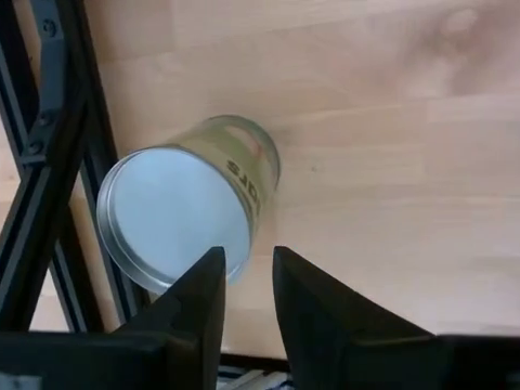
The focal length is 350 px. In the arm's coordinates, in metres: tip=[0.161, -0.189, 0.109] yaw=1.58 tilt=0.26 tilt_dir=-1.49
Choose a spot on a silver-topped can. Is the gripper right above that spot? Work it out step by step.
Silver-topped can: pixel (179, 217)
Where the gripper would land: (269, 194)
Error right in the picture ≈ -0.035 m
Error up in the picture ≈ -0.004 m
Picture right, in the arm's axes = (cos(yaw), sin(yaw)) = (cos(1.58), sin(1.58)) = (-0.009, 1.000)
Picture up, in the arm's axes = (-sin(yaw), cos(yaw)) = (-1.000, -0.009)
Move = error right · picture right + error up · picture up = -0.035 · (-0.009, 1.000) + (-0.004) · (-1.000, -0.009) = (0.004, -0.035) m
New position = tip + move = (0.161, -0.189) + (0.004, -0.035) = (0.165, -0.224) m
Distance to move = √(0.004² + (-0.035)²) = 0.035 m
Lined up (within 0.02 m)? 0.035 ≥ 0.02, so no
